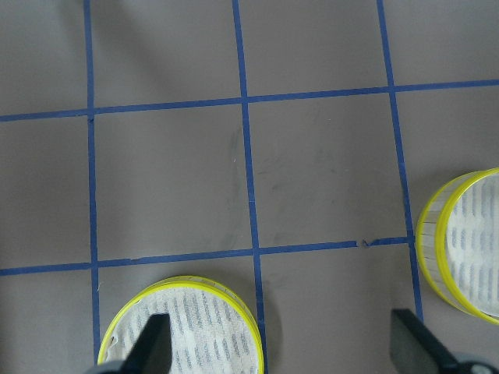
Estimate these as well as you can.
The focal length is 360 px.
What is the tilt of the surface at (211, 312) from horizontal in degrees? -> 2 degrees
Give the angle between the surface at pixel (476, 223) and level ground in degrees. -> 3 degrees
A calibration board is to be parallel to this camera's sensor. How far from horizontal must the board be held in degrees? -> 5 degrees
